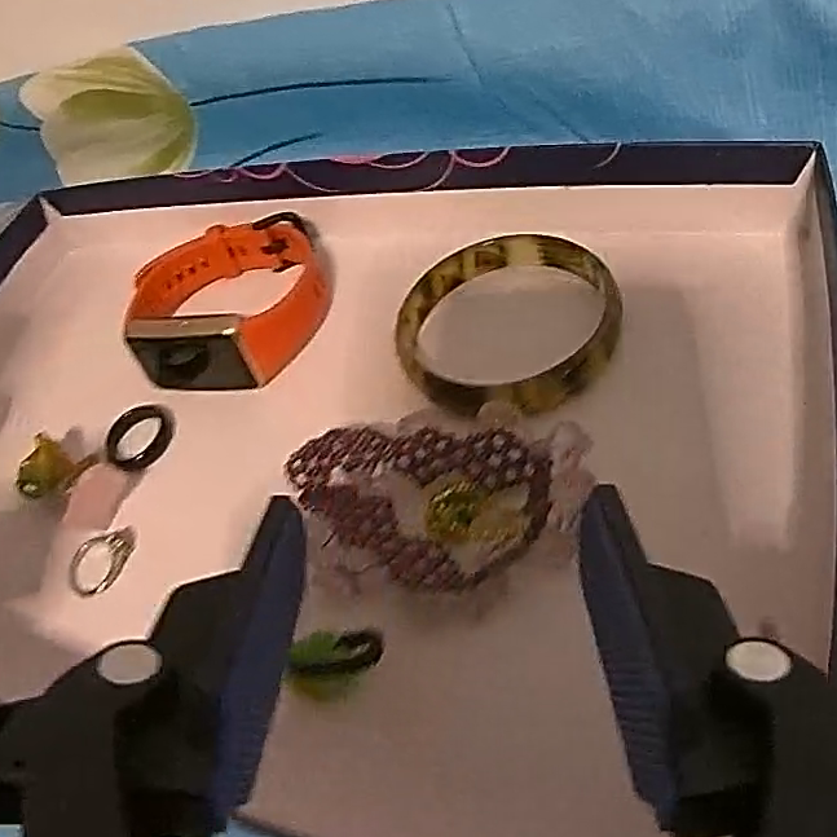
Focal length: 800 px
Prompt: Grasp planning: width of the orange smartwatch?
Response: 2.5 inches

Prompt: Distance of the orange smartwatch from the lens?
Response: 8.7 inches

